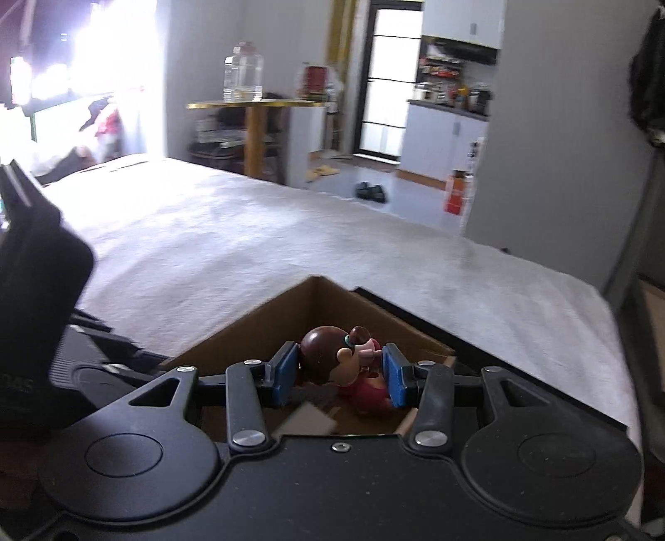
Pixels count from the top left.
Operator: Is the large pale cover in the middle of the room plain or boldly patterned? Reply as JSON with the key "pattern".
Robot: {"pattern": "plain"}
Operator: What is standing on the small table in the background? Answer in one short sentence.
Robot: Clear containers and a dark red item are standing on the table.
Operator: How much is the distance from the spot at 156,235 to the brown-haired doll at 333,360? Measure in centimetres. Round it.
Robot: 51 cm.
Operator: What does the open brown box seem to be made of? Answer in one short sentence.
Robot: The open box seems to be made of cardboard.
Operator: Distance between the spot at 409,279 and the spot at 253,53 please
Measure in centimetres. Round it.
Robot: 80 cm.
Operator: what is distance of the brown-haired doll at 333,360 to the camera
Measure in centimetres. Round it.
Robot: 12 cm.
